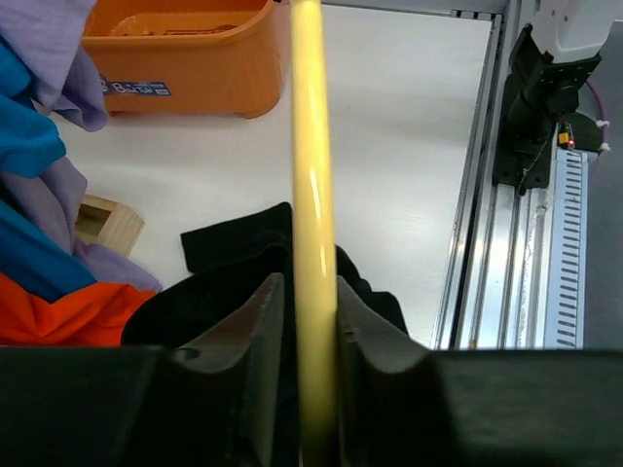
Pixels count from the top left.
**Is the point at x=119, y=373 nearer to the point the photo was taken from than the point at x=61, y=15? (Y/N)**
Y

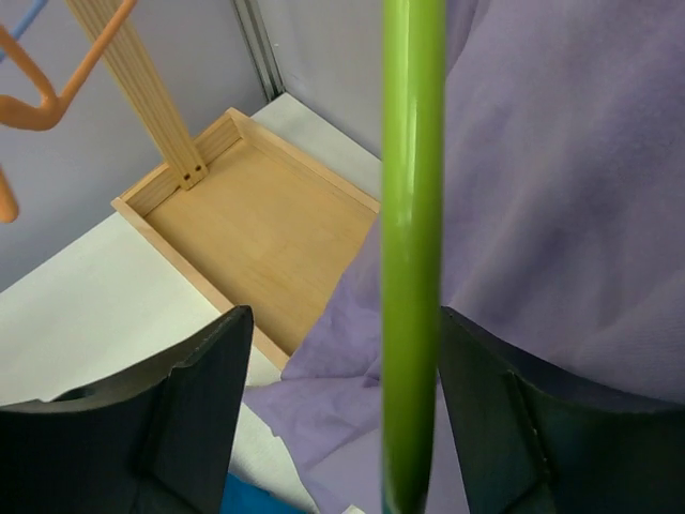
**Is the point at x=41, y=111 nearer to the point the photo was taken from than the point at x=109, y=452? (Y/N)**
N

